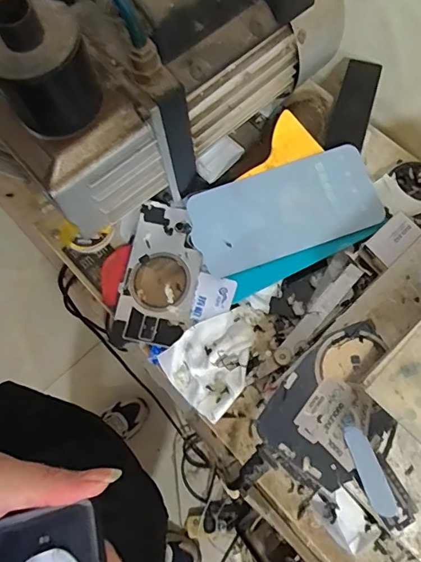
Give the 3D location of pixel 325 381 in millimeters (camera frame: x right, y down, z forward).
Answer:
(74, 64, 287)

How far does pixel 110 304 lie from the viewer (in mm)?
394

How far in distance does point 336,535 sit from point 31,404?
0.978 feet

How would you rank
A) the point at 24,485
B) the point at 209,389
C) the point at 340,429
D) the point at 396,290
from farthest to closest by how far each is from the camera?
the point at 209,389 → the point at 396,290 → the point at 340,429 → the point at 24,485

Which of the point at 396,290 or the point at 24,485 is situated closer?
the point at 24,485

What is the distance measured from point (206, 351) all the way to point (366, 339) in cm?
13.0

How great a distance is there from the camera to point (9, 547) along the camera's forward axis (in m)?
0.24

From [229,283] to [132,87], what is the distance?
171 millimetres

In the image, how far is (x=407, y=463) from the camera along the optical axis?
26.9 cm

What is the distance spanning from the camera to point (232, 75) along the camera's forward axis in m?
0.34

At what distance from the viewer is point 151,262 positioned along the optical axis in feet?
1.32

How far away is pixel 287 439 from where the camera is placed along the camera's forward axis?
0.905ft

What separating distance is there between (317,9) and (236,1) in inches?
2.98

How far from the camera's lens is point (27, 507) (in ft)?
0.77

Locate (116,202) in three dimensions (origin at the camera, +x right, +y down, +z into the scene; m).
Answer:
(-0.071, -0.060, 0.339)

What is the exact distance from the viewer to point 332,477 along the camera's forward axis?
26.7cm

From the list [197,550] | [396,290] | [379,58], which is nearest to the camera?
[396,290]

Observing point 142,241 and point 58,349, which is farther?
point 58,349

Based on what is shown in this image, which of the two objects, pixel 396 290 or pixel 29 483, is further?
pixel 396 290

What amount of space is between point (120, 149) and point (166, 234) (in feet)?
0.39

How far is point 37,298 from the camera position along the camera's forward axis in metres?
1.52

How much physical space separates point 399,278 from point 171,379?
0.633ft

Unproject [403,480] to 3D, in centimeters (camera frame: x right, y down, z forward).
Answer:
(11.5, 11.8, 26.7)
